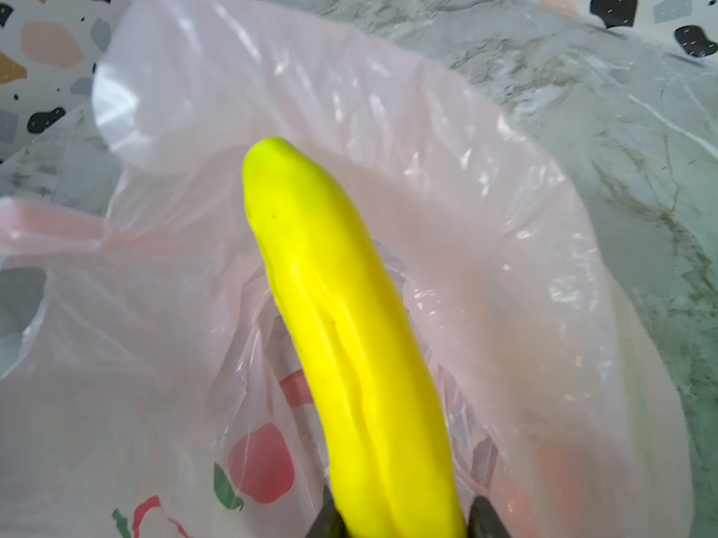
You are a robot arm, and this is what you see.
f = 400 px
Check whether the spot at (545,112) lies at a greater depth than the spot at (259,182).
[1] Yes [2] No
[1]
closer one? the spot at (29,51) / the spot at (615,34)
[1] the spot at (615,34) [2] the spot at (29,51)
[1]
I want the one farther from the camera, the spot at (71,219) or the spot at (78,162).
[1] the spot at (78,162) [2] the spot at (71,219)
[1]
Find the distance between the spot at (502,2) and the camera.
[1] 0.247 metres [2] 1.042 metres [3] 0.507 metres
[3]
distance from the spot at (78,162) to the spot at (71,219)?
[1] 0.449 metres [2] 2.028 metres [3] 0.954 metres
[1]
What is the Euclidean distance between the spot at (615,34) and the spot at (545,112)?
[1] 0.036 metres [2] 0.174 metres [3] 0.079 metres
[2]
